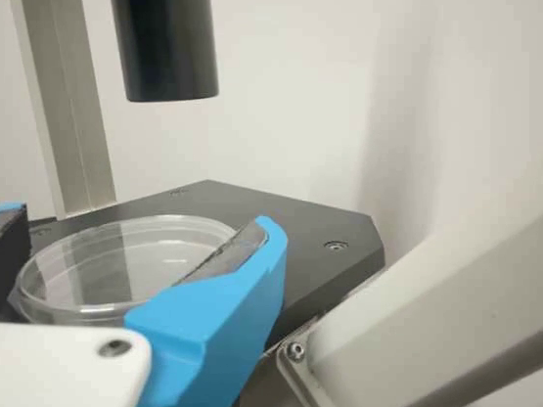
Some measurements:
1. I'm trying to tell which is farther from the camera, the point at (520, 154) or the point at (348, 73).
the point at (348, 73)
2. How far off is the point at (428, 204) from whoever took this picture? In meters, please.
~0.352 m
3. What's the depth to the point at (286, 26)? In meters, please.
~0.396 m
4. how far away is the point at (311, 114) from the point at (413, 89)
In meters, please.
~0.100 m
